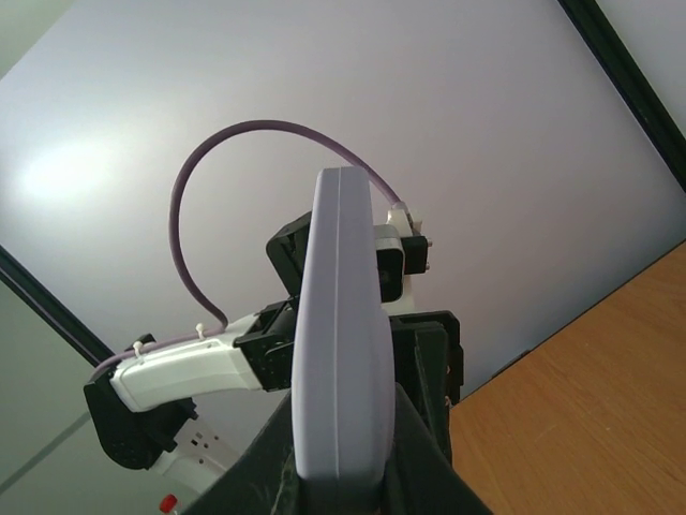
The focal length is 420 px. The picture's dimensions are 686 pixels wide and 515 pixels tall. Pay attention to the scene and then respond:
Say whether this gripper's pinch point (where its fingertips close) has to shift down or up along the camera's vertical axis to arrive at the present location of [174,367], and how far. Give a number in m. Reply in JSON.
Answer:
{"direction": "down", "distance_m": 0.079}

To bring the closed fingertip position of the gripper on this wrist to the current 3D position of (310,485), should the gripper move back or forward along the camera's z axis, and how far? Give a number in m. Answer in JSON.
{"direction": "back", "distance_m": 0.038}

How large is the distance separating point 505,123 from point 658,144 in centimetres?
26.2

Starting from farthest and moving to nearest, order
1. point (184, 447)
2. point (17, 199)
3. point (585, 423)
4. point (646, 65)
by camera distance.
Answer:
point (17, 199)
point (646, 65)
point (585, 423)
point (184, 447)

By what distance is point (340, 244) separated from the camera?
8.3 centimetres

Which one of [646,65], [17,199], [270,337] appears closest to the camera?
[270,337]

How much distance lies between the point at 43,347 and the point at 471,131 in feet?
3.16

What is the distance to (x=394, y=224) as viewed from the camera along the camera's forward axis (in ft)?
0.80

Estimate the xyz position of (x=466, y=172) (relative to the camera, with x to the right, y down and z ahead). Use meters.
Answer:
(0.215, -0.144, 0.725)

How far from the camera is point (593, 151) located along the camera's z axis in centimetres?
71.8

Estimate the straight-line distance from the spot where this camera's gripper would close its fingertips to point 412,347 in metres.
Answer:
0.16

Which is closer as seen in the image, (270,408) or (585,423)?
(585,423)

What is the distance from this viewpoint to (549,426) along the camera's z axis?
0.57 m

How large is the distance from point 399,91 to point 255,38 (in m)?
0.25

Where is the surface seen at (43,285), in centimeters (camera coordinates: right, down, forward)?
(-54.9, 5.6, 76.2)

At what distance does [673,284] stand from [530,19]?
46.7 cm

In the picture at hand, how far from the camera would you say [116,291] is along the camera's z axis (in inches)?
30.15

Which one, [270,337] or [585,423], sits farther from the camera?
[585,423]

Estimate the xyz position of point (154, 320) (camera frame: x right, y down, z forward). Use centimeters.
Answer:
(-35.1, 12.1, 78.1)

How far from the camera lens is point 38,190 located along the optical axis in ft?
2.36

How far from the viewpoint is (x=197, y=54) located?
0.67 m

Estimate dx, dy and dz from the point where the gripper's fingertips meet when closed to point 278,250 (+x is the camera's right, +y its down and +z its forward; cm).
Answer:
(-5.3, -3.6, 24.0)

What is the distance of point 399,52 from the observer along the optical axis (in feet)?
2.22

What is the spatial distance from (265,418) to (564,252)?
25.93 inches

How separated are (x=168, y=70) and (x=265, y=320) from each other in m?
0.50

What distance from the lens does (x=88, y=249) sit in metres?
0.74

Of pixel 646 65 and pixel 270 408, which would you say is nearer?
pixel 646 65
